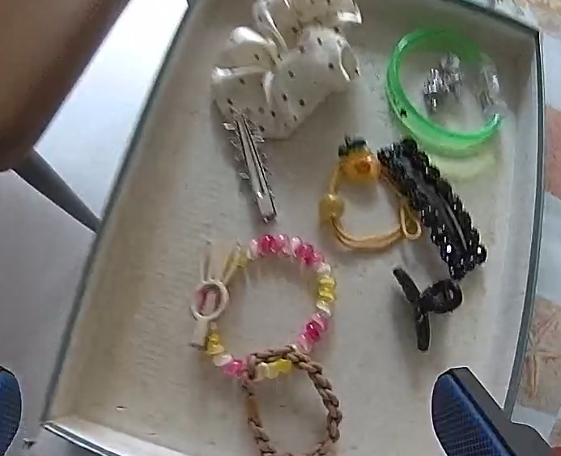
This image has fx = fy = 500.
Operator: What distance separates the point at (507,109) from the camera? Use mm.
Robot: 292 mm
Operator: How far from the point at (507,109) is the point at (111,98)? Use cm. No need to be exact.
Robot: 80 cm
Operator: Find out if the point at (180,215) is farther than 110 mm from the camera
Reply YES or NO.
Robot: YES
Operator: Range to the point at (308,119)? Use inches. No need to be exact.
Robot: 11 in
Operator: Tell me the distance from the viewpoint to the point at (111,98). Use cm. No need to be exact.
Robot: 91 cm
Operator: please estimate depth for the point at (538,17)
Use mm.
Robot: 320 mm
